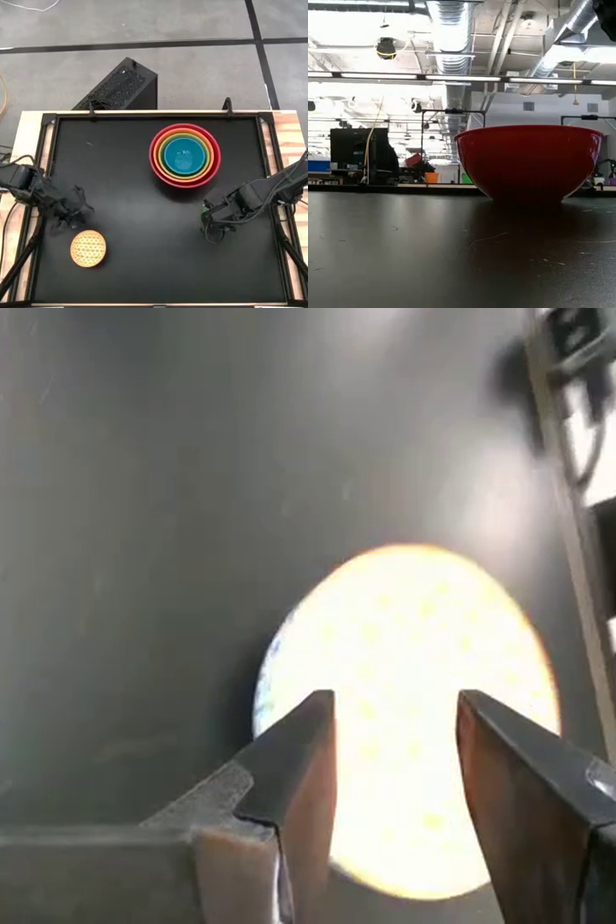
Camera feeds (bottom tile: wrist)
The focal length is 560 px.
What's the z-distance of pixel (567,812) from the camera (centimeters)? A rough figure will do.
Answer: about 6 centimeters
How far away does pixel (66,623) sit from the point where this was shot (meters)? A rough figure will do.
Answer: about 0.19 meters
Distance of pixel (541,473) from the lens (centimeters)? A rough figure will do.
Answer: about 35 centimeters
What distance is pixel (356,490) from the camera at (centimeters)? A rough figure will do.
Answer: about 27 centimeters
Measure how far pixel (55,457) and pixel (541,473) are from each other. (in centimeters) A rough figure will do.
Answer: about 28 centimeters
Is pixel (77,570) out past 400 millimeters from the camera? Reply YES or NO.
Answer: NO
